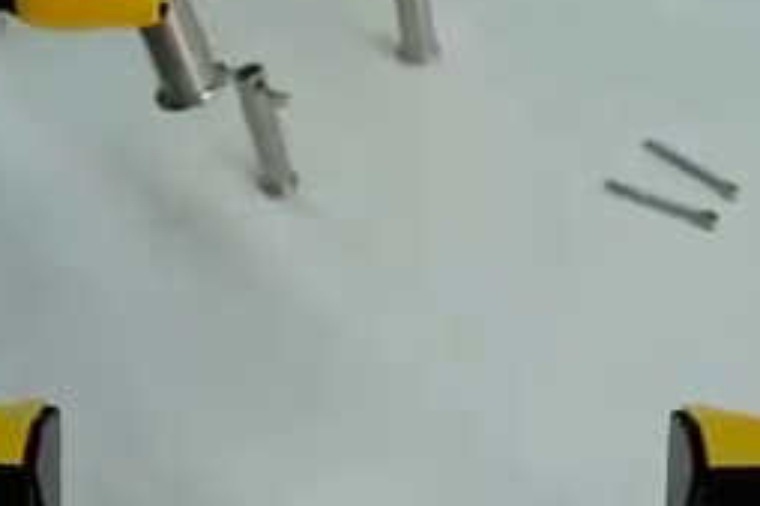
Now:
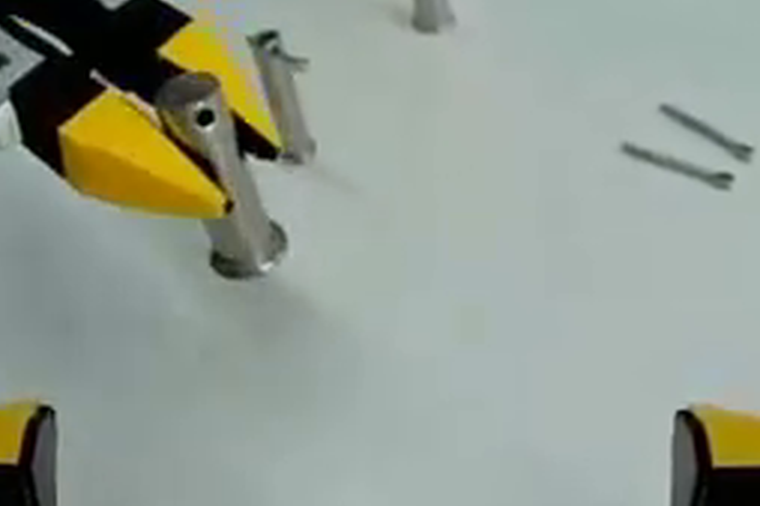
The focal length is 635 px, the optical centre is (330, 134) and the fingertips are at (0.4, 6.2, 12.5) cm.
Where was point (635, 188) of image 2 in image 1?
[620, 222]
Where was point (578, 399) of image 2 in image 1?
[563, 427]
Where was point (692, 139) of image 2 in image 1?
[677, 176]
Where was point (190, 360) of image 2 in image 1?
[176, 377]
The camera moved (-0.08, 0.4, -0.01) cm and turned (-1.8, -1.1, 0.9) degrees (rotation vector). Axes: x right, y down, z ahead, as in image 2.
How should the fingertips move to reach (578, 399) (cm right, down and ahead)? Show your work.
Same point in image 1: (563, 427)
Lens distortion: too large to triangulate
Depth ≈ 17.1 cm
Right of the camera ≈ 7.6 cm
Down from the camera ≈ 8.1 cm
Offset = (right, down, depth) − fingertips = (7.6, 8.1, 17.1) − (0.4, 6.2, 12.5) = (7.2, 1.9, 4.6) cm
Between the fingers? no
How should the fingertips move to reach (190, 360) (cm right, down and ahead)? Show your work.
Same point in image 1: (176, 377)
Lens distortion: too large to triangulate
Depth ≈ 21.3 cm
Right of the camera ≈ -5.0 cm
Down from the camera ≈ 8.1 cm
Offset = (right, down, depth) − fingertips = (-5.0, 8.1, 21.3) − (0.4, 6.2, 12.5) = (-5.4, 1.9, 8.8) cm
Between the fingers? no
